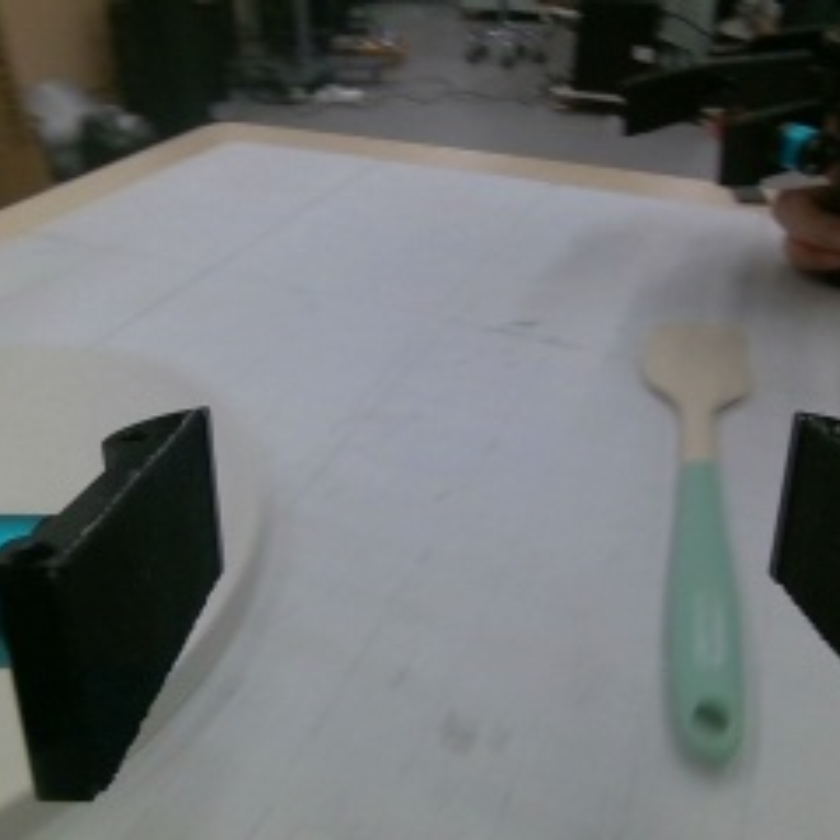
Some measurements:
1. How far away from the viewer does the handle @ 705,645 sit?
19.1 centimetres
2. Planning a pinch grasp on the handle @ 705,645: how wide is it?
1.8 centimetres
